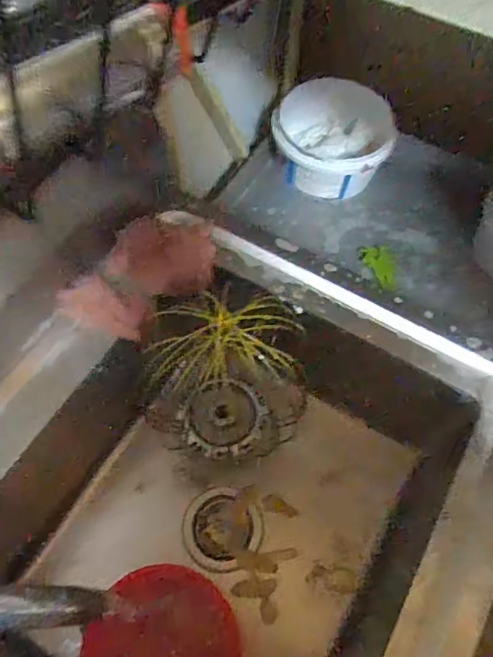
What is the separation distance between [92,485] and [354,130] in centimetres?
74.5

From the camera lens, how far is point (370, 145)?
3.089 ft

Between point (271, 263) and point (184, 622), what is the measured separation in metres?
0.434

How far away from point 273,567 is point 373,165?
0.629 m

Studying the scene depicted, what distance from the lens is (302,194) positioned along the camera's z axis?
934 millimetres

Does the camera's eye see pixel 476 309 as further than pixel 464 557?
Yes

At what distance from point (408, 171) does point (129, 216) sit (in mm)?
498

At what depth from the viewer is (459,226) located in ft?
2.793

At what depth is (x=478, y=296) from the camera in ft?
2.755

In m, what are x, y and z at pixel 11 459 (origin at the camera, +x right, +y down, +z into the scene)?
(-0.252, 0.141, 0.554)

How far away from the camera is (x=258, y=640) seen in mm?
659

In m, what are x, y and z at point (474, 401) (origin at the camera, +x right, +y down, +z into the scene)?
(0.259, 0.083, 0.589)

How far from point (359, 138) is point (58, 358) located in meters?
0.665

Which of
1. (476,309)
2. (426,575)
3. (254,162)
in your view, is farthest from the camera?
(254,162)

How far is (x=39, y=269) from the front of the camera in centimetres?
59.5

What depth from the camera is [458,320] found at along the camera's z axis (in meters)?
0.865

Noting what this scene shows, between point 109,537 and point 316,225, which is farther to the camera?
point 109,537

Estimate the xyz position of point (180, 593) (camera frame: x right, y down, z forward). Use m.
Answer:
(-0.076, 0.305, 0.594)

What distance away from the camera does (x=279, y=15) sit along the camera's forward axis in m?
0.877

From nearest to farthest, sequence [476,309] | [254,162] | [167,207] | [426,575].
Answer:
[426,575] → [167,207] → [476,309] → [254,162]

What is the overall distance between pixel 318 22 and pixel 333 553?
837mm

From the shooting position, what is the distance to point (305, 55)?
2.987ft

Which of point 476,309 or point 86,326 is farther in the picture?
point 476,309
